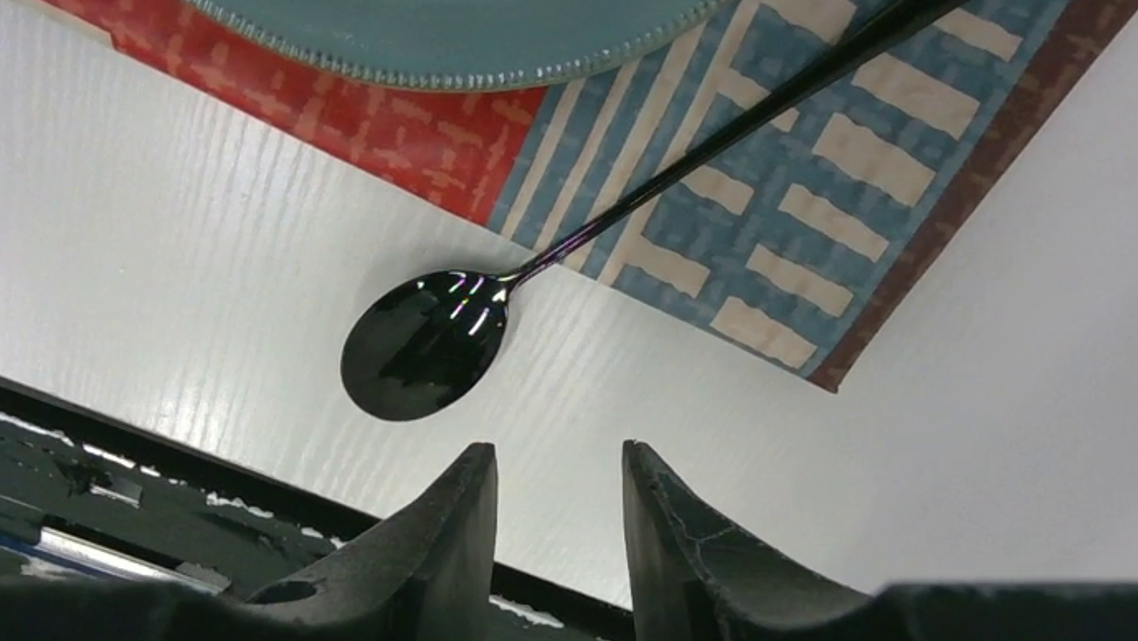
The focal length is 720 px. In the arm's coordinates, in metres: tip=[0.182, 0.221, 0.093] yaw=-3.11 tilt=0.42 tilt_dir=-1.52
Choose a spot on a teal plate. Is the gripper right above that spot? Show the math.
Teal plate: pixel (405, 32)
Spot straight below the gripper: (562, 302)
Offset right in the image ≈ -0.038 m
Offset up in the image ≈ 0.078 m
Image right, in the arm's axes = (cos(yaw), sin(yaw)) = (cos(-3.11), sin(-3.11)) = (-1.000, -0.032)
Image up, in the arm's axes = (-sin(yaw), cos(yaw)) = (0.032, -1.000)
Move = offset right * image right + offset up * image up = -0.038 * (-1.000, -0.032) + 0.078 * (0.032, -1.000) = (0.040, -0.077) m
Target = tip + move = (0.182, 0.221) + (0.040, -0.077) = (0.222, 0.144) m
Length of the move = sqrt(0.040^2 + (-0.077)^2) = 0.087 m
Lined up (within 0.02 m)? 0.087 >= 0.02, so no
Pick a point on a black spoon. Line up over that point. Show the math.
Black spoon: pixel (425, 337)
Spot straight below the gripper: (562, 302)
Offset right in the image ≈ -0.040 m
Offset up in the image ≈ -0.004 m
Image right, in the arm's axes = (cos(yaw), sin(yaw)) = (cos(-3.11), sin(-3.11)) = (-1.000, -0.032)
Image up, in the arm's axes = (-sin(yaw), cos(yaw)) = (0.032, -1.000)
Move = offset right * image right + offset up * image up = -0.040 * (-1.000, -0.032) + (-0.004) * (0.032, -1.000) = (0.040, 0.005) m
Target = tip + move = (0.182, 0.221) + (0.040, 0.005) = (0.222, 0.226) m
Length of the move = sqrt(0.040^2 + 0.005^2) = 0.040 m
Lined up before moving (within 0.02 m)? 0.040 >= 0.02, so no
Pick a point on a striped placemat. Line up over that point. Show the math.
Striped placemat: pixel (780, 251)
Spot straight below the gripper: (562, 302)
Offset right in the image ≈ 0.064 m
Offset up in the image ≈ 0.021 m
Image right, in the arm's axes = (cos(yaw), sin(yaw)) = (cos(-3.11), sin(-3.11)) = (-1.000, -0.032)
Image up, in the arm's axes = (-sin(yaw), cos(yaw)) = (0.032, -1.000)
Move = offset right * image right + offset up * image up = 0.064 * (-1.000, -0.032) + 0.021 * (0.032, -1.000) = (-0.063, -0.023) m
Target = tip + move = (0.182, 0.221) + (-0.063, -0.023) = (0.119, 0.198) m
Length of the move = sqrt((-0.063)^2 + (-0.023)^2) = 0.067 m
Lined up before moving (within 0.02 m)? 0.067 >= 0.02, so no
